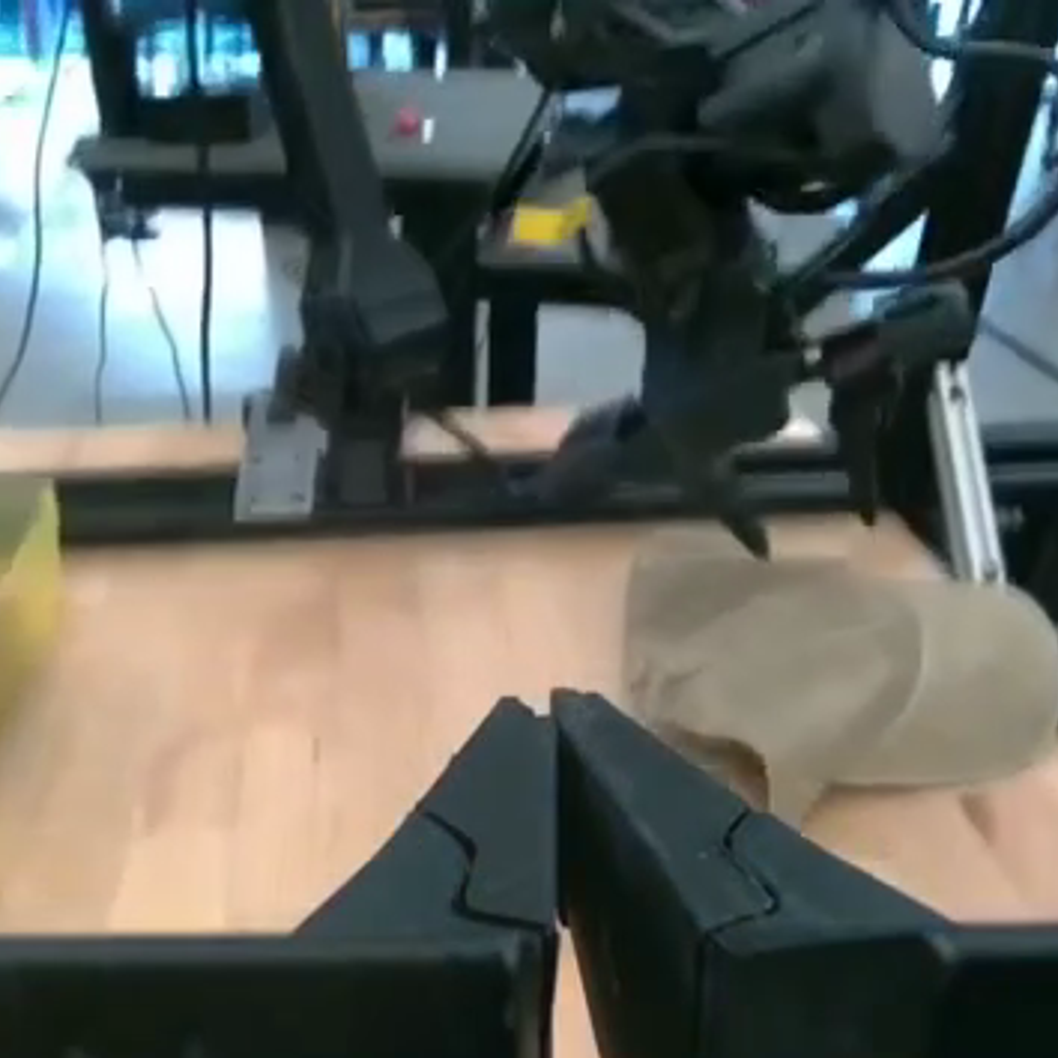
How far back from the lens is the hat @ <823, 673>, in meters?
Maybe 0.448 m.
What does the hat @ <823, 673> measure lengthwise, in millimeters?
207 mm end to end.
